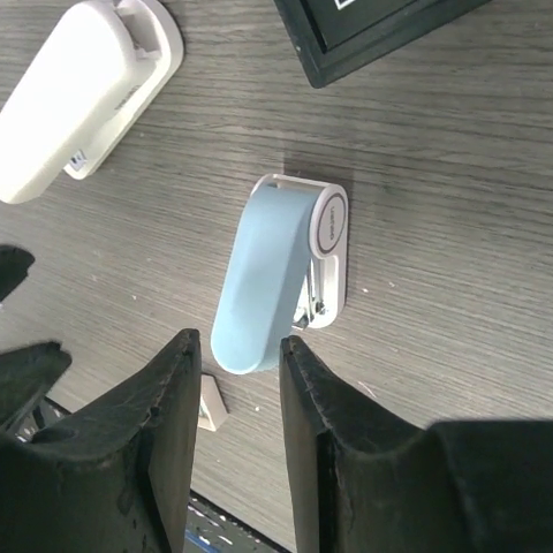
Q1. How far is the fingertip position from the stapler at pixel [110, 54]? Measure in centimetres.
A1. It's 10.2 centimetres.

